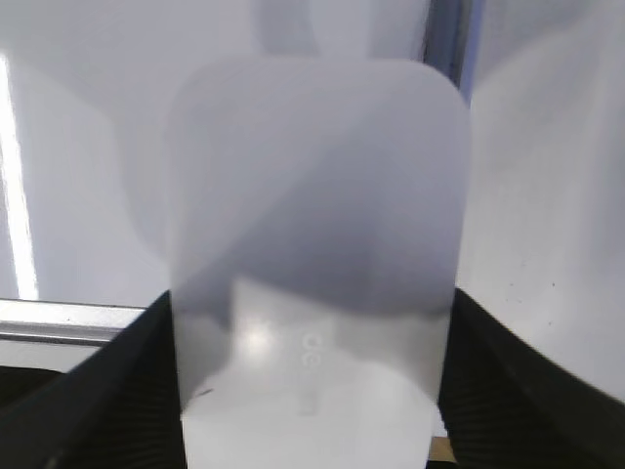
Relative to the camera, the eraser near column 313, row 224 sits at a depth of 9.7 cm.
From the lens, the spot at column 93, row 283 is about 20.5 cm away.
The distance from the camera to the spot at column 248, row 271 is 9.9 cm.
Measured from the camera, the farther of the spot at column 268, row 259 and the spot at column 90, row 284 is the spot at column 90, row 284.
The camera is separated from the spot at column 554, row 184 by 19.4 cm.
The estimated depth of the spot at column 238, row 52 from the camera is 17.5 cm.
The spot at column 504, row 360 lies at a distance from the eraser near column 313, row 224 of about 4.3 cm.
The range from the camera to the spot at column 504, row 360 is 8.4 cm.
